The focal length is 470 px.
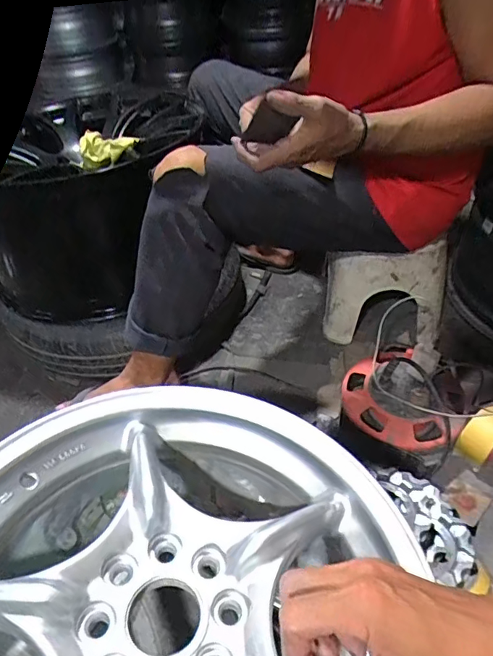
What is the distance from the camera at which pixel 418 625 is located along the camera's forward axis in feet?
0.847

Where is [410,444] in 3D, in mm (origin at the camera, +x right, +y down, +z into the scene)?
(256, 182, 733)

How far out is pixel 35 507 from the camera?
433 millimetres

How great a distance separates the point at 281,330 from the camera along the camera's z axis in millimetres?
1021

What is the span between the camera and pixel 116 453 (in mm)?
477

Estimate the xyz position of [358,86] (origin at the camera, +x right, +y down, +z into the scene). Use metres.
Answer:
(0.230, -0.496, 0.962)

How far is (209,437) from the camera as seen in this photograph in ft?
1.597

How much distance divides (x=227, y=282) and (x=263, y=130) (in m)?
0.410

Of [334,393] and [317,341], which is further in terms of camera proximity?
[317,341]

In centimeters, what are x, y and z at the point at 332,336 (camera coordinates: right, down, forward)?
(18.1, 1.8, 98.5)

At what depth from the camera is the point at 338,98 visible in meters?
1.039

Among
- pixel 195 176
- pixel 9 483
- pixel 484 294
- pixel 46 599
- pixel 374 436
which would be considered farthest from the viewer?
pixel 484 294

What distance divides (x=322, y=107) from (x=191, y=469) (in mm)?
426

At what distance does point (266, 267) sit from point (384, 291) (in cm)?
33.2

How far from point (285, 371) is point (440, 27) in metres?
0.613

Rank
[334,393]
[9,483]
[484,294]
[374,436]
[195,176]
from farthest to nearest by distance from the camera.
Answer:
[484,294]
[334,393]
[374,436]
[195,176]
[9,483]

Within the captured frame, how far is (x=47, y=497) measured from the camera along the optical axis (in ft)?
1.447

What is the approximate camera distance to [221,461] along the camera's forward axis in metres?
0.508

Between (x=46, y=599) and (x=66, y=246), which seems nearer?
(x=46, y=599)

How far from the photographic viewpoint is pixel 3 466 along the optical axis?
414 millimetres

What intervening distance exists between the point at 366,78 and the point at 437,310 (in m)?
0.475

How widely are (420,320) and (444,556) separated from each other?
45.5cm

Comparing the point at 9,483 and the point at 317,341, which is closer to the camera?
the point at 9,483
